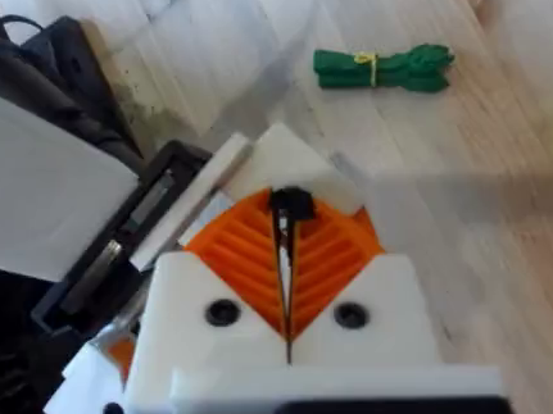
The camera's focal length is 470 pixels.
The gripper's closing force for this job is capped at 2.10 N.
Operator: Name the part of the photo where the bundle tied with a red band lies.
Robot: Upper right, but the band is yellow.
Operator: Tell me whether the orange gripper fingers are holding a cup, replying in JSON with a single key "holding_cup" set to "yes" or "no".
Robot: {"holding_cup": "no"}
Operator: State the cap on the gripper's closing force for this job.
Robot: The closing force is capped at 2.10 N.
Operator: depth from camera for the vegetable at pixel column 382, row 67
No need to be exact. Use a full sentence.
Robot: In camera coordinates, the vegetable at pixel column 382, row 67 has a depth of 13 inches.
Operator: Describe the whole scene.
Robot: A gripper with orange ribbed fingers and white plates is seen above a pale wooden surface. A green bundle tied with a yellow band lies on the surface at the upper right. Dark equipment and a white panel fill the left side.
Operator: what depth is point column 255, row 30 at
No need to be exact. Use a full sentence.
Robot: The estimated depth of point column 255, row 30 from the camera is 15 inches.
